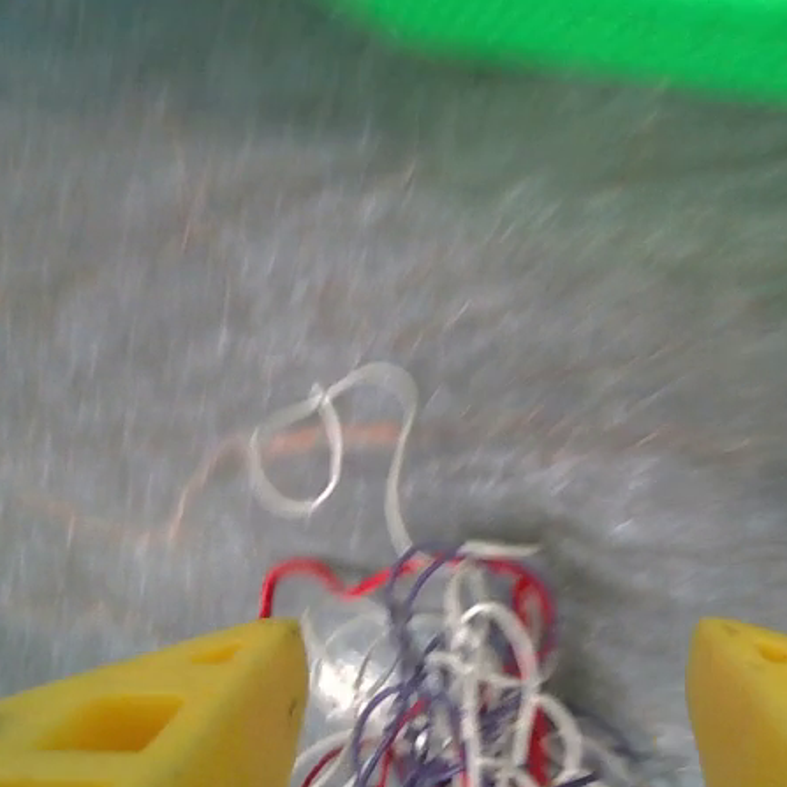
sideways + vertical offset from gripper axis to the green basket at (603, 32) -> right by 27 millimeters and up by 79 millimeters
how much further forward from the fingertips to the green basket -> 130 millimeters
